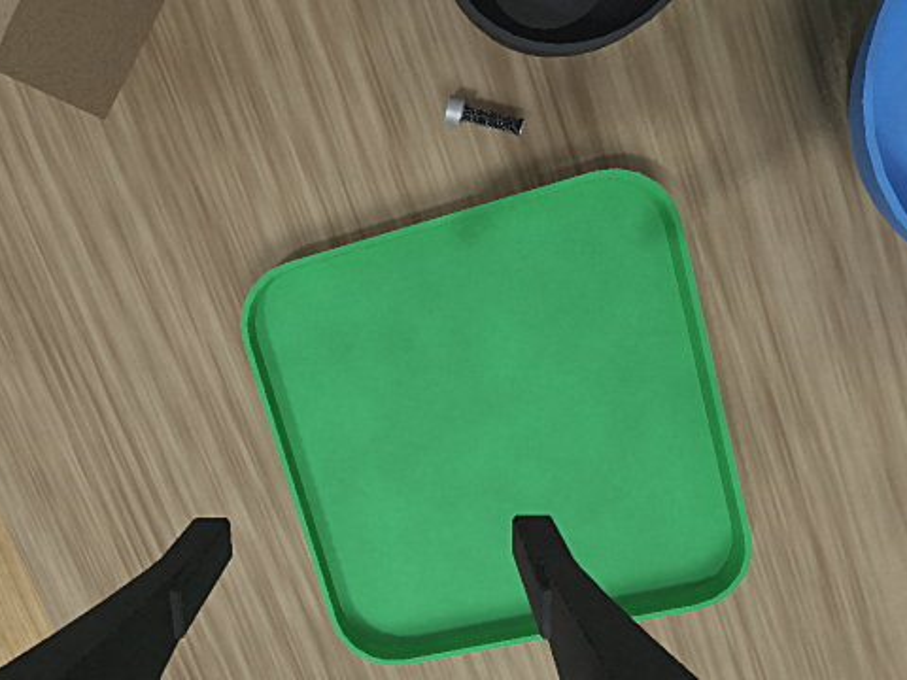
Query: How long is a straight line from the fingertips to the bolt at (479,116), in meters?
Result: 0.183 meters.
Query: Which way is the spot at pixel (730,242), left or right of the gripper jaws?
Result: Right.
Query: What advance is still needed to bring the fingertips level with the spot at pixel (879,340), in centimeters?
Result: 11.8 centimeters.
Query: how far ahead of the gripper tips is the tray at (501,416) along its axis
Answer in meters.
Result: 0.123 meters.
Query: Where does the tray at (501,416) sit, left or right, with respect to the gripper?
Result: Right.
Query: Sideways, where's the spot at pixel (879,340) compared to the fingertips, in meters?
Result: Right 0.221 meters.
